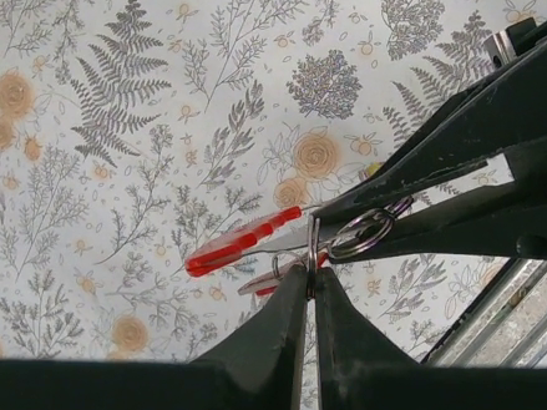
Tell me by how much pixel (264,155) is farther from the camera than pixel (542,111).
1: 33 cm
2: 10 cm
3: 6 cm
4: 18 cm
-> 1
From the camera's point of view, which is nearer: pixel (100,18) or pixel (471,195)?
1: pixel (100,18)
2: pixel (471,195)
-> 2
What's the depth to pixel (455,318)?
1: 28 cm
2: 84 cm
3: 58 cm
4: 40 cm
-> 4
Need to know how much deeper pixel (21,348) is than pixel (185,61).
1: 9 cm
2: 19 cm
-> 1
